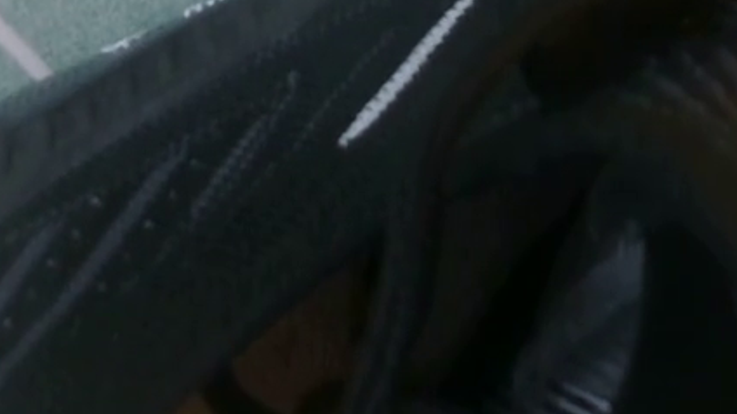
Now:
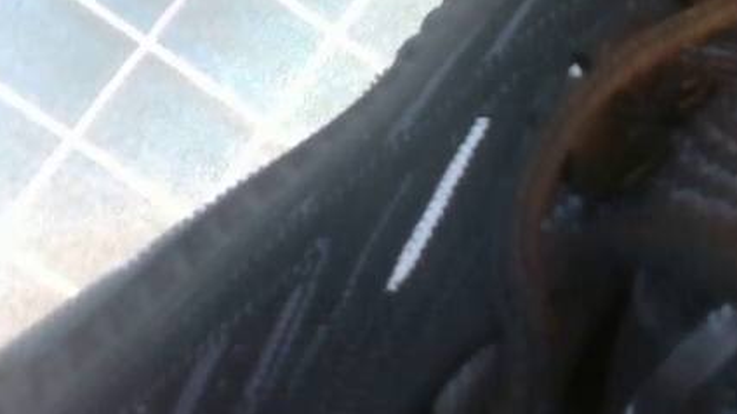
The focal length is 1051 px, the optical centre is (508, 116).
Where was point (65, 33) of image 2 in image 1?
out of view
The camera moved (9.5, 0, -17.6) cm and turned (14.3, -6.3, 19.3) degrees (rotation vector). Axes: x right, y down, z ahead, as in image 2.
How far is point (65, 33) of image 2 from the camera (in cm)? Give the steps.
Match in image 1: out of view, so can't triangulate
Depth ≈ 35.6 cm
